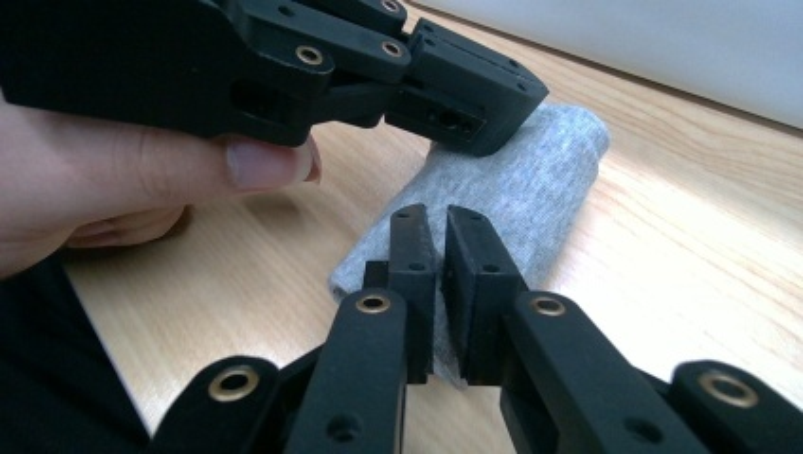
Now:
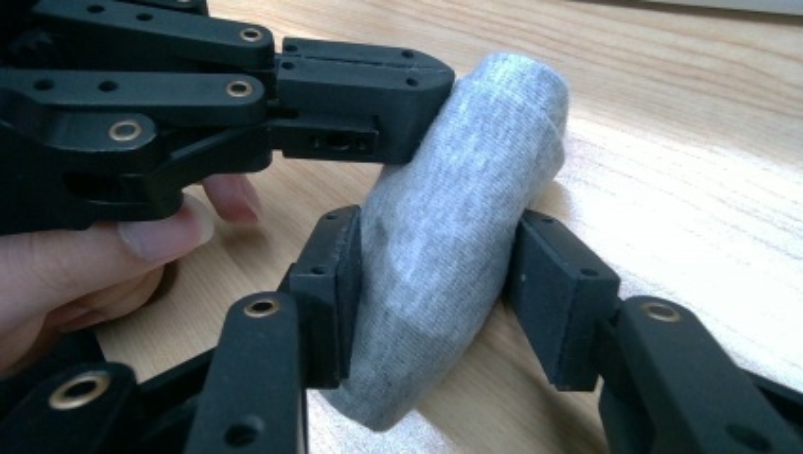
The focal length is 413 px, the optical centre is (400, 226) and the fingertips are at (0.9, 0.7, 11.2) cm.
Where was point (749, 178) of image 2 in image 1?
[665, 197]
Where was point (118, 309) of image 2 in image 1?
[134, 236]
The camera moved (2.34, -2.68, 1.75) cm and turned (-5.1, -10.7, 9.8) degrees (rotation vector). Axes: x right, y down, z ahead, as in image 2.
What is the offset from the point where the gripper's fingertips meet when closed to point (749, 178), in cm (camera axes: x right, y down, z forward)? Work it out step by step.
Same point in image 1: (665, 197)
Lens distortion: small
With the camera's turn undone = (665, 197) rotated by (5.1, 10.7, -9.8) degrees = (782, 92)
Disparity in y = 92 - 178 = -86 px
Pixels from centre = 92 - 226 = -134 px
Depth = (focal length * move down - pixels from centre * move ahead) / disparity = (413 * (-2.68) - (-134) * 1.75) / (-86) = (-1106.84 - (-234.5)) / (-86) = -872.34 / (-86) = 10.1 cm
Right of the camera = (x - centre x) * depth / focal length = (749 - 400) * 10.1 / 413 = 8.5 cm
Down from the camera = (y - centre y) * depth / focal length = (178 - 226) * 10.1 / 413 = -1.2 cm
From the fingertips = (right, down, depth) - fingertips = (8.5, -1.2, 10.1) - (0.9, 0.7, 11.2) = (7.6, -1.9, -1.1) cm
Between the fingers? no
